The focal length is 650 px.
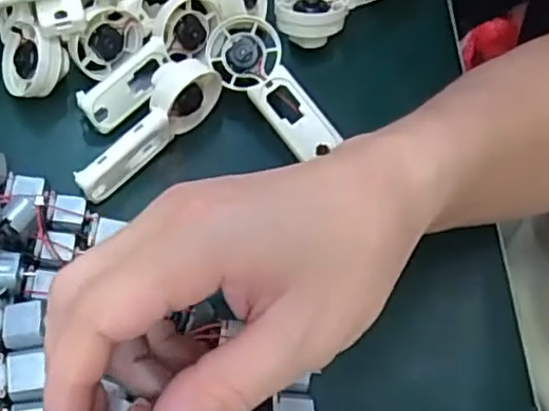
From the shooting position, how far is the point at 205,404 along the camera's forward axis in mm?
191

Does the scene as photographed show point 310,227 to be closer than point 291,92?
Yes

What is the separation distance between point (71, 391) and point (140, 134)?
164mm

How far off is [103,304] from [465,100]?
0.191 meters

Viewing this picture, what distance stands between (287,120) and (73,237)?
12.8 centimetres

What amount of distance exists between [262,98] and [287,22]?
0.047 meters

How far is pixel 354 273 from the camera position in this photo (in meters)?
0.206

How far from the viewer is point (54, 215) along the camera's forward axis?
0.309m

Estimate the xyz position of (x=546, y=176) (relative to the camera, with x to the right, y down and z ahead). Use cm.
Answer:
(11.7, -1.3, 31.1)

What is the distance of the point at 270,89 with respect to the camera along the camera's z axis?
1.138ft

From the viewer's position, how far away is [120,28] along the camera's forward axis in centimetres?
34.4

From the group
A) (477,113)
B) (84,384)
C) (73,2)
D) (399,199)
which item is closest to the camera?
(84,384)

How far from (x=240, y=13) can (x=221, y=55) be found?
0.98 inches

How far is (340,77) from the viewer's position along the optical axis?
1.288 feet

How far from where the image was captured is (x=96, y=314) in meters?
0.185

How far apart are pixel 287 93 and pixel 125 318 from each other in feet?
0.637

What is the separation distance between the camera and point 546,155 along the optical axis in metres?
0.302

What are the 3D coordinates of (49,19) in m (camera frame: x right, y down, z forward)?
(-0.115, -0.096, 0.316)

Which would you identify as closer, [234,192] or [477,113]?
[234,192]

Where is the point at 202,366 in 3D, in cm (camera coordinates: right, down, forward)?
(-2.2, 4.9, 19.7)

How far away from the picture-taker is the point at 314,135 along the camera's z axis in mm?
347

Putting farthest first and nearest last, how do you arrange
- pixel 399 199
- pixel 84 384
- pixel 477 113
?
1. pixel 477 113
2. pixel 399 199
3. pixel 84 384

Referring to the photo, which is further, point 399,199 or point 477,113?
point 477,113
